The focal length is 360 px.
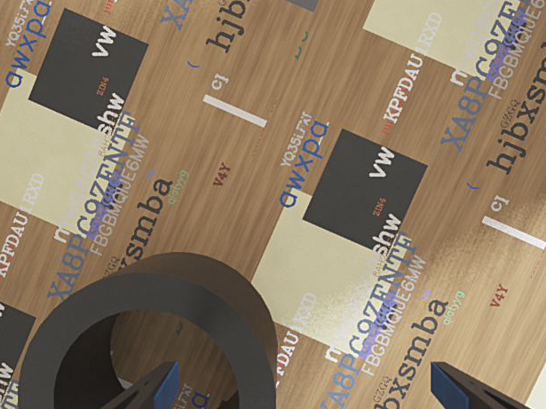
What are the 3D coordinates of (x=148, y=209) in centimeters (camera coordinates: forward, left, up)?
(19.0, 6.6, -0.3)

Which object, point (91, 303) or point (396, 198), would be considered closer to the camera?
point (91, 303)

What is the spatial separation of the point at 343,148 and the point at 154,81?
10.5 cm

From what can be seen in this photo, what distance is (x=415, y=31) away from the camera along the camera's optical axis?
0.599 feet

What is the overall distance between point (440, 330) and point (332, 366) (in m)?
0.06

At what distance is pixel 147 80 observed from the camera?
0.615 feet

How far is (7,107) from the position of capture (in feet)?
0.62

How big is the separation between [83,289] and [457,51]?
0.685ft

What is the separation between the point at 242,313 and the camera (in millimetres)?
145

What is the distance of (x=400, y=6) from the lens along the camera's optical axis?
18.2 cm

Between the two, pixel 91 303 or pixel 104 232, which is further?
pixel 104 232

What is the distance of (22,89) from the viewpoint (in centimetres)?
18.9

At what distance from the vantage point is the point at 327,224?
0.616ft

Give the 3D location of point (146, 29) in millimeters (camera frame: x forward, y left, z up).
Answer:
(186, 66, 92)

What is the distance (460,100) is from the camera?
0.602 ft

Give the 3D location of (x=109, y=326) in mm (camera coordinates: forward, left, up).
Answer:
(187, 85, -64)

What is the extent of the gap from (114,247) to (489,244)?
7.79 inches

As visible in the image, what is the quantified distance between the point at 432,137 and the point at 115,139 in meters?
0.17

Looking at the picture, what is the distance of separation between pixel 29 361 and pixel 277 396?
0.388ft

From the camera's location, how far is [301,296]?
7.47 inches
